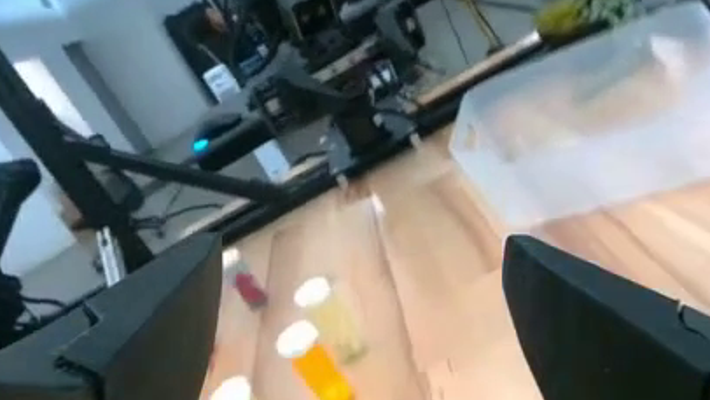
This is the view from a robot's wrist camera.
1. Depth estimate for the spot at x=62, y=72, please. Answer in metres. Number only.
4.683
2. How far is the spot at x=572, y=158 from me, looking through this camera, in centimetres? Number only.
41.3
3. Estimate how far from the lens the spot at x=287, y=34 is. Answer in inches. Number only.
22.3
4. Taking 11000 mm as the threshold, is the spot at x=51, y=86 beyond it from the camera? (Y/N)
N
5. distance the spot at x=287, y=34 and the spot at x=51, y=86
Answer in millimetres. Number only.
4856
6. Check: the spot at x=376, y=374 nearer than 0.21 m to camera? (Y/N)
N
